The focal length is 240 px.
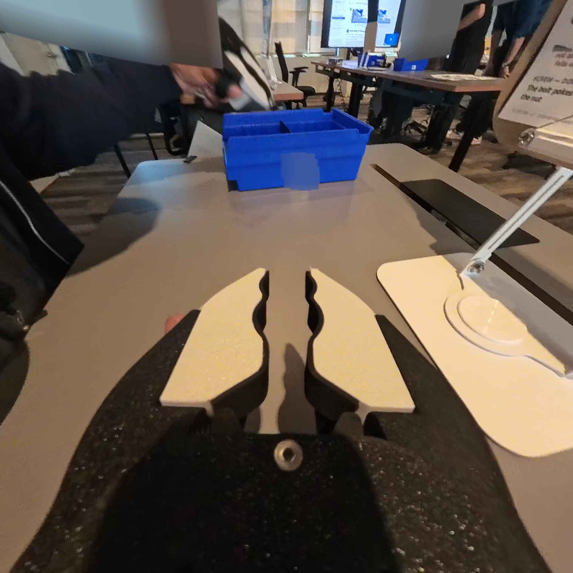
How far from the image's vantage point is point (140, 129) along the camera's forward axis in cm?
47.4

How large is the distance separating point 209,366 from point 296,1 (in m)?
7.174

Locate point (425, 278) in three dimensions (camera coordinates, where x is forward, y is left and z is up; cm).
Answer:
(31.2, -18.0, 1.0)

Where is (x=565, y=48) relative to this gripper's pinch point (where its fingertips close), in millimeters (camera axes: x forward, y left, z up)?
(64, -241, 198)

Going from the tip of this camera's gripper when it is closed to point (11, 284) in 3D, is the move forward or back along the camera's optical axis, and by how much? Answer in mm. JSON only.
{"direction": "forward", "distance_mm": 112}

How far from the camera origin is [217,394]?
64 millimetres

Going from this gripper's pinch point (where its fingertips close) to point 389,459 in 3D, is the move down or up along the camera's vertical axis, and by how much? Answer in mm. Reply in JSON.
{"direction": "down", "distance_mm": 44}

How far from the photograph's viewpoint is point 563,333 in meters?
0.251

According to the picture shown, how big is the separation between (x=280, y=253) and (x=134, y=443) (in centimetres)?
31.5

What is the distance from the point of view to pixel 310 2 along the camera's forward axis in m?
4.659

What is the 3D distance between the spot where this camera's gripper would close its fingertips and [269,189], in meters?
0.423

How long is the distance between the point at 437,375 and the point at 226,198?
0.490 metres

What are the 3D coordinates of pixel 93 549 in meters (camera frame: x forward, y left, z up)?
(0.038, 0.030, -0.041)

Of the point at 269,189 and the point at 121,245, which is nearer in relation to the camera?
the point at 121,245

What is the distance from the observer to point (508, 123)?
252 mm

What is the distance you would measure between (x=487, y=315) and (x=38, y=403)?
44.0 cm

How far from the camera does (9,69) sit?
334 mm

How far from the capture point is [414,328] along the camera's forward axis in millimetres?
258

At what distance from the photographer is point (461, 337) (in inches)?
9.80

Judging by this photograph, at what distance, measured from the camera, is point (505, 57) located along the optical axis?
262.5 centimetres

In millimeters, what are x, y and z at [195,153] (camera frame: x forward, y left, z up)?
(1485, 565, 823)

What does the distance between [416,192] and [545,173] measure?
130.93 inches

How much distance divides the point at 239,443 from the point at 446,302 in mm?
298

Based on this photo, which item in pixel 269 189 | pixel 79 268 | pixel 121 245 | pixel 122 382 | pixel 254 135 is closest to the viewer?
pixel 122 382

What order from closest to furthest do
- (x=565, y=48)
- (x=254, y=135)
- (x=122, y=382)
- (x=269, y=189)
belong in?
1. (x=122, y=382)
2. (x=565, y=48)
3. (x=269, y=189)
4. (x=254, y=135)

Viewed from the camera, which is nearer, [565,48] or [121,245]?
[565,48]

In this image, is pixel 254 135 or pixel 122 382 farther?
pixel 254 135
